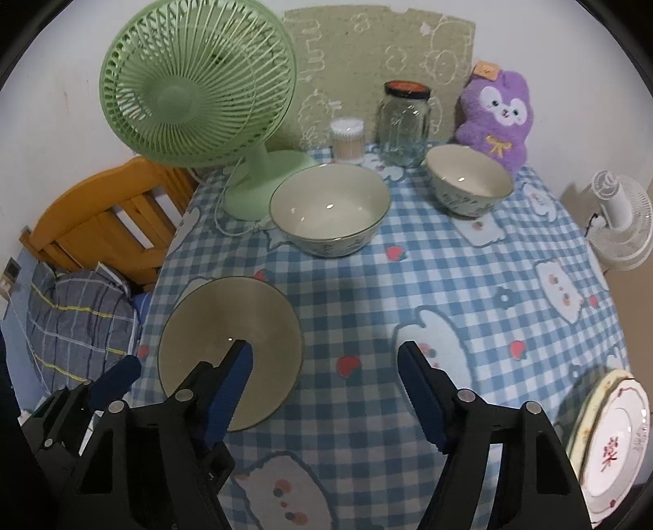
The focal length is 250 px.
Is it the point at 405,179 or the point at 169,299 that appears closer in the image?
the point at 169,299

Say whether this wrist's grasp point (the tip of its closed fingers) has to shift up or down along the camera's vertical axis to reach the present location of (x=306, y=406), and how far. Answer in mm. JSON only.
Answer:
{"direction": "down", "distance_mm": 79}

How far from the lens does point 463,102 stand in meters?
0.308

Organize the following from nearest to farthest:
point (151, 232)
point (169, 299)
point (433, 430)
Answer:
point (433, 430) < point (169, 299) < point (151, 232)

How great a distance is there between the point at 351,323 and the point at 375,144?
353 mm

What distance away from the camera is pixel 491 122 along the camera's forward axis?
0.906 feet

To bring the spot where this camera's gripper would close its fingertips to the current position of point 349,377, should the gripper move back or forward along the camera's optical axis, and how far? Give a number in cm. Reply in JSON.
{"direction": "forward", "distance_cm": 9.0}

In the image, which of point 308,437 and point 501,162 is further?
point 501,162

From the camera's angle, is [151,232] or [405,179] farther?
[151,232]

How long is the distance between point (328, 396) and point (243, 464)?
4.28 inches

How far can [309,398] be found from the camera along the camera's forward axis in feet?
0.697

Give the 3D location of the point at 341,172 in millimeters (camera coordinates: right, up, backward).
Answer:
(21, 128, -281)

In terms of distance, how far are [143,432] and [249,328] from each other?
156 millimetres

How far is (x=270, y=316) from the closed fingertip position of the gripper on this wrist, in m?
0.084

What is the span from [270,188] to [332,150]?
13.2 centimetres

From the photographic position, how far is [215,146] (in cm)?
21.4

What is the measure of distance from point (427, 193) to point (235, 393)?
1.181 ft

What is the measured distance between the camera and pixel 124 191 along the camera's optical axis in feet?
1.367

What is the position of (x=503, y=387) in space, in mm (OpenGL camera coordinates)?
(178, -107, -186)

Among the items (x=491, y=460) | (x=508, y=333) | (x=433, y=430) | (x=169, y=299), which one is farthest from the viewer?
(x=169, y=299)

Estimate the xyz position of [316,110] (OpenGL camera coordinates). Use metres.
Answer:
(-0.014, 0.295, -0.367)

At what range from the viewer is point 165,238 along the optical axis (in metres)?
0.571

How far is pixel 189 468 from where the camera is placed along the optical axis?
4.3 cm

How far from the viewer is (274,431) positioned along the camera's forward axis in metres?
0.197

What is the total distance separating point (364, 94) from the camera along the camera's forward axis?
13.40 inches

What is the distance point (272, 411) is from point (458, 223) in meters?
0.314

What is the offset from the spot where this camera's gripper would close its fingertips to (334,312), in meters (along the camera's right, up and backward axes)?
(0.009, 0.004, -0.127)
